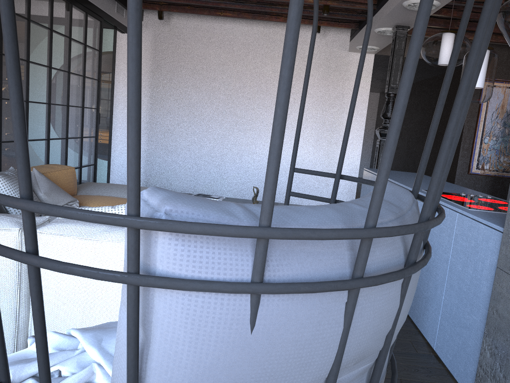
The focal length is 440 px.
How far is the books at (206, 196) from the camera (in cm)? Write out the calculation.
Edge pixels: (193, 194), (223, 199)
Physical size ≈ 27.9 cm
Apparent size = sqrt((223 - 193)^2 + (199 - 194)^2) = 30 px
Distance from the camera = focal length * physical size / apparent size = 440 * 27.9 / 30 = 409.2 cm
